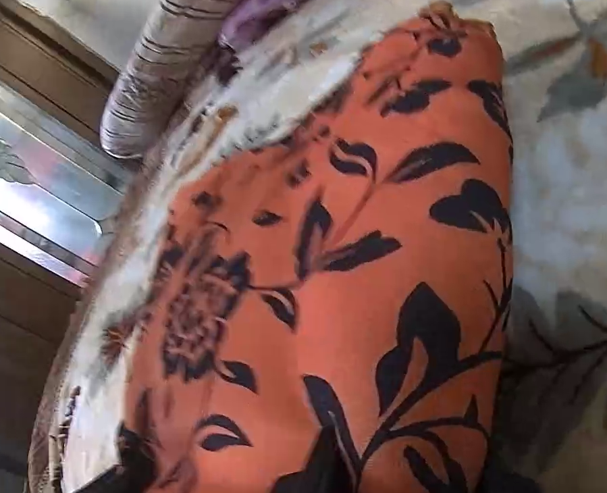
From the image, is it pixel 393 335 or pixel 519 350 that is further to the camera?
pixel 519 350

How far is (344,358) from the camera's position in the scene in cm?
10.6

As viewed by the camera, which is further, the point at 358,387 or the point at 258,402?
the point at 258,402

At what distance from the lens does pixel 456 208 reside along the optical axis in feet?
0.383

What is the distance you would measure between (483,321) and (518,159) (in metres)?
0.109

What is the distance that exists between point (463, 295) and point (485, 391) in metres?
0.026

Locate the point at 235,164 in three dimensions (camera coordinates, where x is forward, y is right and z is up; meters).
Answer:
(0.269, -0.046, 0.054)

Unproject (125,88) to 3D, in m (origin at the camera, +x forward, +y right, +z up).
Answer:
(0.662, -0.325, 0.289)

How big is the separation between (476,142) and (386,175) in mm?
33

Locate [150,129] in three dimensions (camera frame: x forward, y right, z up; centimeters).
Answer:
(78.7, -31.5, 24.3)

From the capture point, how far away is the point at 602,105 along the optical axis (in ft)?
0.511

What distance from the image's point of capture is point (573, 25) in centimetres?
20.9

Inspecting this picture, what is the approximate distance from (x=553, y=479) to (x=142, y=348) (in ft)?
0.746

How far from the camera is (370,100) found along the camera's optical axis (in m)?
0.174

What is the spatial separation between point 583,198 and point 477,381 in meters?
0.098

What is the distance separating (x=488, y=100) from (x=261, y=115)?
341 mm

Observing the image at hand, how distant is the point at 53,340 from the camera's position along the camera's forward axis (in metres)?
0.881

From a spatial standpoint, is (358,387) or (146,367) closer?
(358,387)

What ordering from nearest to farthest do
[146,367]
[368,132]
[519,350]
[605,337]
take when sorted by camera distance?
[605,337], [519,350], [368,132], [146,367]

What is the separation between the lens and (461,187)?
0.397 feet

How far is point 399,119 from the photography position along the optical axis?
153 mm

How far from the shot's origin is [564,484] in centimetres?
8.8

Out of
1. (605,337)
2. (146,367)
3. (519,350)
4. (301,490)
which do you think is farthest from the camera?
(146,367)
